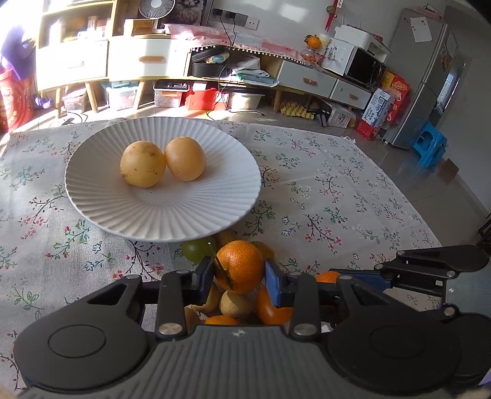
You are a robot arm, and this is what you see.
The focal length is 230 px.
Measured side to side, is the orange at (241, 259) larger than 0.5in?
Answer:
Yes.
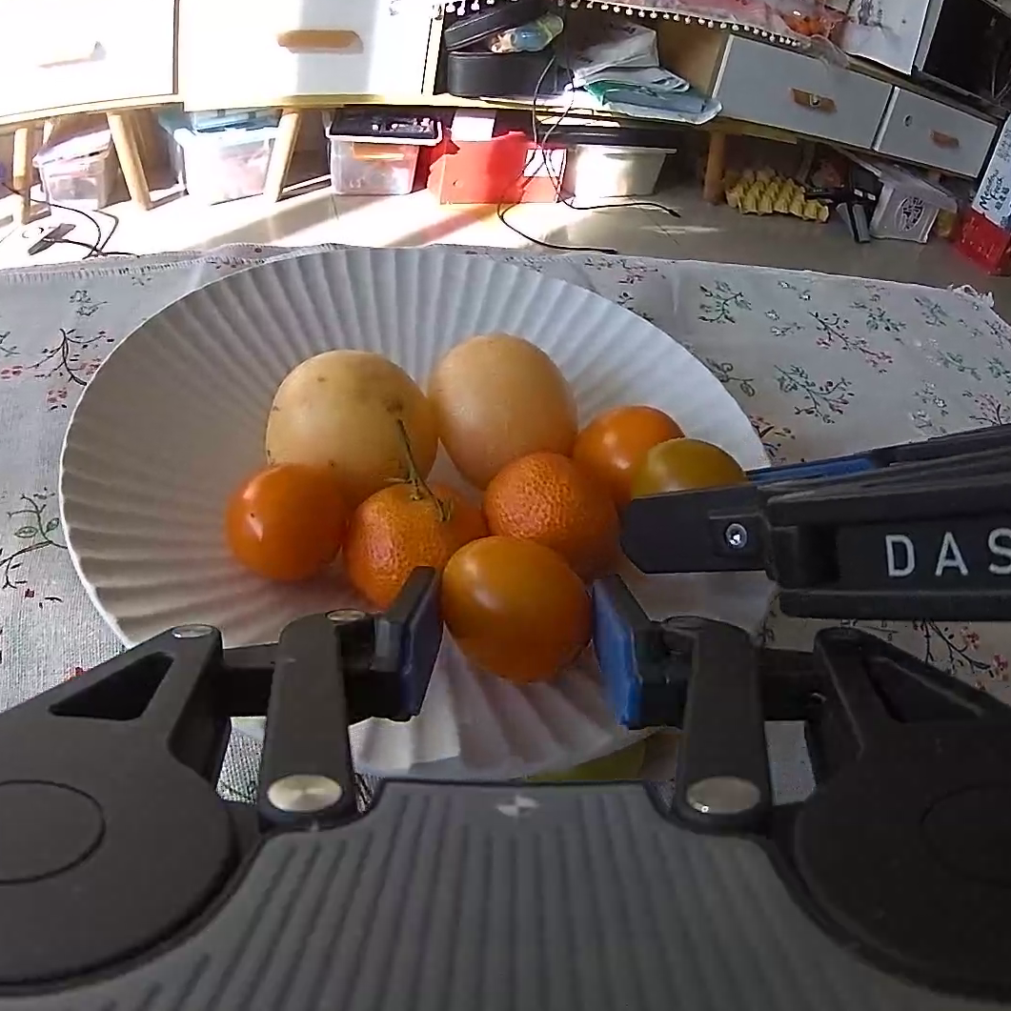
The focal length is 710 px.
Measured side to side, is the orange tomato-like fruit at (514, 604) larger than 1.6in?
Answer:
No.
